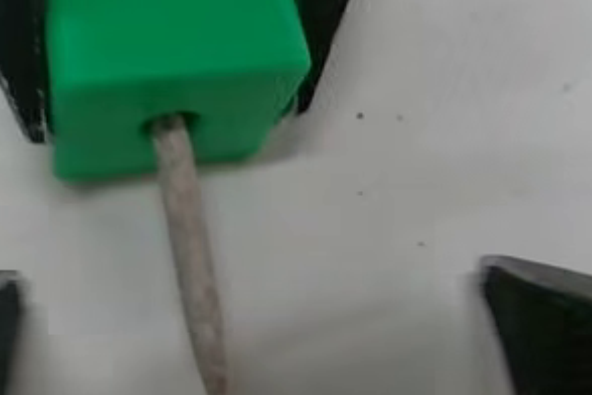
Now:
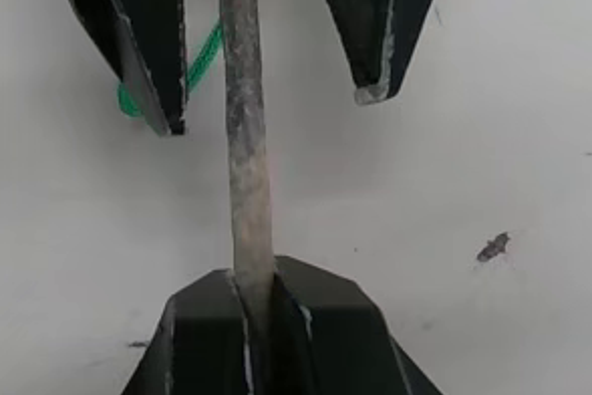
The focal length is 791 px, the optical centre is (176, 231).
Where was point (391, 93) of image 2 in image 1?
moved
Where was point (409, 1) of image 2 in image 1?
on the gripper
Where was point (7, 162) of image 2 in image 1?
out of view
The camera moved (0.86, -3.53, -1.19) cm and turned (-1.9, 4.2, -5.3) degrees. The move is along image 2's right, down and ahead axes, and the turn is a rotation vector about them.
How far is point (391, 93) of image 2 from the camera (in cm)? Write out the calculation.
Same point in image 1: it moved, so can't triangulate
Depth ≈ 10.2 cm
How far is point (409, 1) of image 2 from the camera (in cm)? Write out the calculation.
Same point in image 1: it moves with the camera, so can't triangulate
Depth ≈ 9.4 cm
